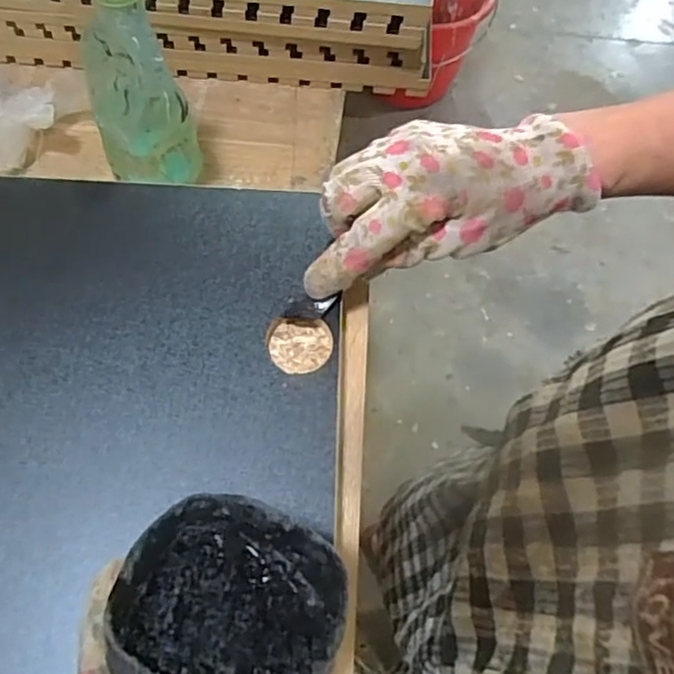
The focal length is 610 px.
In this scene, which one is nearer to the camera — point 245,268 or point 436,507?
point 245,268

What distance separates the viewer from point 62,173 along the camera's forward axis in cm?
50.9

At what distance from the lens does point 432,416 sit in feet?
4.189

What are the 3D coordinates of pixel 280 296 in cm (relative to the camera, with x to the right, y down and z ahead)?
(-3.2, -2.3, 33.4)

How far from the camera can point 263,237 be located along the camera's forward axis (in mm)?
349

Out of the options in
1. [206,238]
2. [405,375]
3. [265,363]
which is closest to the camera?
[265,363]

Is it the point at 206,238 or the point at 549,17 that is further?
the point at 549,17

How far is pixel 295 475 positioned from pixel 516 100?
1604mm

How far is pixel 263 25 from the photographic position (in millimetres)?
503

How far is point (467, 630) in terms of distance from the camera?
12.17 inches

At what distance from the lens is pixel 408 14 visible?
0.481 metres

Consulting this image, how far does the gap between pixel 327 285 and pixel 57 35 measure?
422 millimetres

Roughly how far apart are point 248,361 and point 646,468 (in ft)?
0.573

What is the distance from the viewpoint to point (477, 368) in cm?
132.3

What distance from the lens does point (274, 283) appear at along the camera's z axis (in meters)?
0.337

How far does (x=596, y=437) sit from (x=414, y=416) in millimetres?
1012

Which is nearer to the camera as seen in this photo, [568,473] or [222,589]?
[222,589]

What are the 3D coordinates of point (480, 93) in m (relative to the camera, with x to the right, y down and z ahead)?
(0.384, -0.662, 1.655)

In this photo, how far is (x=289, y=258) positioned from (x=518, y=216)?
4.77 inches

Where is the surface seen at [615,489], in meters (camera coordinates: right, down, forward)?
(0.100, 0.054, 0.251)

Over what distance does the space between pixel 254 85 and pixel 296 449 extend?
15.69 inches

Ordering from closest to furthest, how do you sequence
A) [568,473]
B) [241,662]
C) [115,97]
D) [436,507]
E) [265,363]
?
[241,662], [568,473], [265,363], [115,97], [436,507]

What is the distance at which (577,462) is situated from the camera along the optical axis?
0.269m
